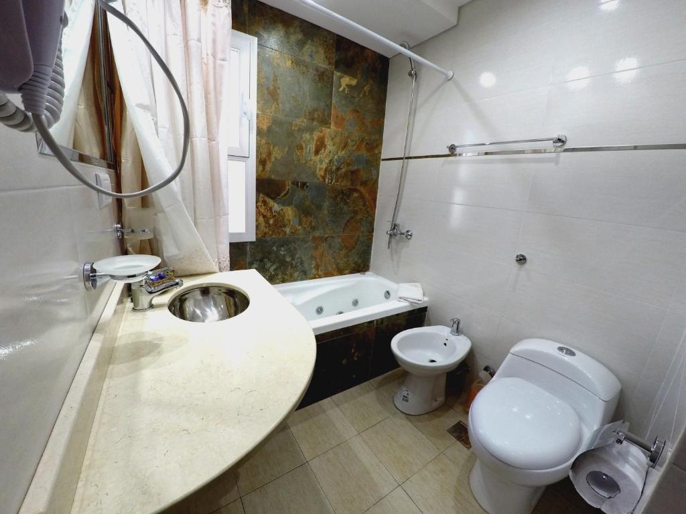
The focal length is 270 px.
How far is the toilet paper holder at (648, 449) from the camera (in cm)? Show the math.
Endpoints: (617, 433), (661, 455)
Real span ≈ 13.1 cm
Apparent span = √((661 - 617)² + (455 - 433)²) = 49 px
Depth = focal length · real span / apparent span = 270 · 13.1 / 49 = 72.2 cm
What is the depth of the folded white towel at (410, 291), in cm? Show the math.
Endpoints: (396, 293), (423, 293)
Real span ≈ 20.5 cm
Apparent span = 423 - 396 = 27 px
Depth = focal length · real span / apparent span = 270 · 20.5 / 27 = 205.0 cm
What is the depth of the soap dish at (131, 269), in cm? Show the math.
Endpoints: (92, 268), (161, 261)
Real span ≈ 19.7 cm
Apparent span = √((161 - 92)² + (268 - 261)²) = 69 px
Depth = focal length · real span / apparent span = 270 · 19.7 / 69 = 77.1 cm
